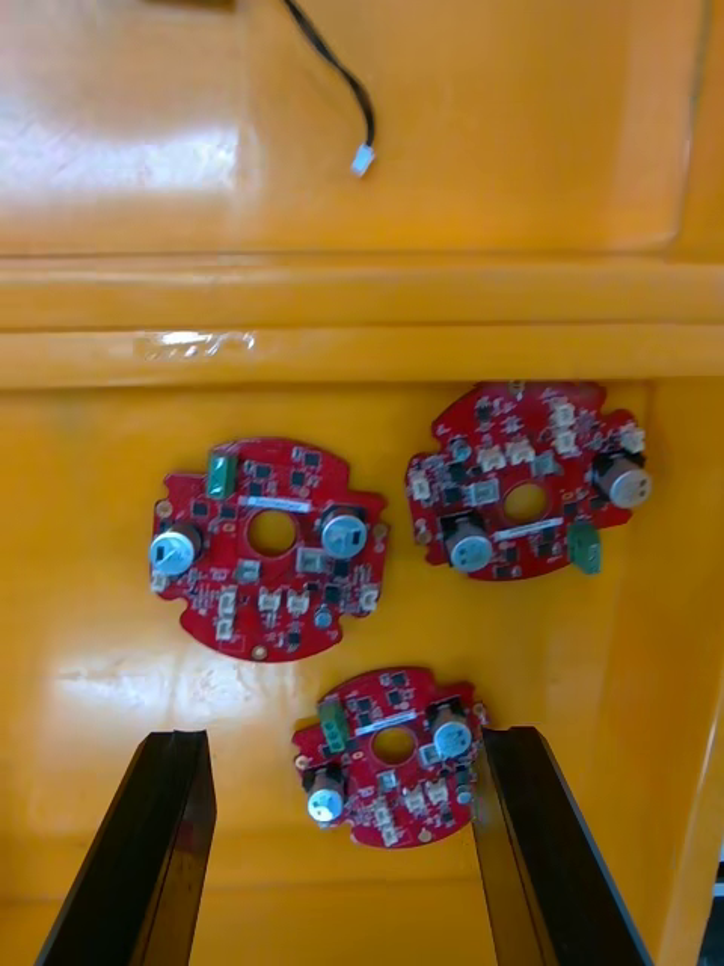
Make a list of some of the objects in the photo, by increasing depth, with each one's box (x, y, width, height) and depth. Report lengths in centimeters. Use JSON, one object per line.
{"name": "black cable", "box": [282, 0, 94, 174], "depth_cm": 18.6}
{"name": "red circuit board", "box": [406, 382, 237, 199], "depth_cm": 21.9}
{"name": "red circuit board", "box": [152, 438, 236, 225], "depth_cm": 23.4}
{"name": "red circuit board", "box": [293, 667, 194, 181], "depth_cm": 26.7}

